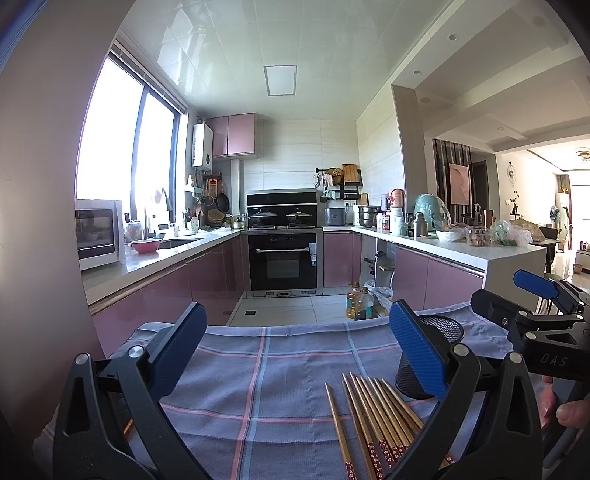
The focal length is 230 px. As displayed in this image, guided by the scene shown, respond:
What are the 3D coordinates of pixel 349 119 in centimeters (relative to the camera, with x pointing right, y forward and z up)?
(73.8, 285.3, 169.7)

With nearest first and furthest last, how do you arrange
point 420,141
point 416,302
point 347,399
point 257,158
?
point 347,399
point 416,302
point 420,141
point 257,158

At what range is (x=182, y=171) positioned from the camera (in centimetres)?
216.4

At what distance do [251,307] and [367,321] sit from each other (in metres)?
2.03

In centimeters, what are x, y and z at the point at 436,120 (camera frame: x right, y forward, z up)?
(196.2, 244.7, 166.1)

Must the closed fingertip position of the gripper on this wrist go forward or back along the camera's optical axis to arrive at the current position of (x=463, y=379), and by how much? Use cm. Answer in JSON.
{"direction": "back", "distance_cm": 8.3}

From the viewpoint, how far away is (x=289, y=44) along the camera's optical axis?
50.70 inches

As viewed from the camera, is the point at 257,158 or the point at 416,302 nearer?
the point at 416,302

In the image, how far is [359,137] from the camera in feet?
9.47

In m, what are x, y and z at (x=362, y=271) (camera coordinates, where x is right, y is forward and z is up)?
(0.676, 2.275, -0.340)

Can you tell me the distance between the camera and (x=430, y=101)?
2.03 m

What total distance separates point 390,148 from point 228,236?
1773 mm

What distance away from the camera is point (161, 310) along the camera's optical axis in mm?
777

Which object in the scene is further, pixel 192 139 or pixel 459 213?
pixel 459 213

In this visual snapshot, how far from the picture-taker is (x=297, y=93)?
7.048 ft

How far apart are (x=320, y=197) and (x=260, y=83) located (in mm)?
1639

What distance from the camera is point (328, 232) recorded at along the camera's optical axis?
250.1 centimetres

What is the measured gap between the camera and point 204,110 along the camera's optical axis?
2333 millimetres

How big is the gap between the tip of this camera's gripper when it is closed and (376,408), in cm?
22.9

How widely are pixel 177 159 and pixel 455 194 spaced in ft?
13.33

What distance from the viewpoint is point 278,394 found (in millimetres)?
262

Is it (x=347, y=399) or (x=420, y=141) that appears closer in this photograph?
(x=347, y=399)

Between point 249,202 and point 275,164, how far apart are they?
625 mm

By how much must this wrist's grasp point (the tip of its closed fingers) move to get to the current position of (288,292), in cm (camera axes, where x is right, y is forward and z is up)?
(-9.7, 243.9, -58.0)

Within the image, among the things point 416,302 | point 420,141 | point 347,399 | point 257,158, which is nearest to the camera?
point 347,399

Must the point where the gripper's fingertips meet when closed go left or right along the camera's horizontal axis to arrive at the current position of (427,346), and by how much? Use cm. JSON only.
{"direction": "right", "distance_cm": 5.1}

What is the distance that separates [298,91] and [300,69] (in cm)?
44.5
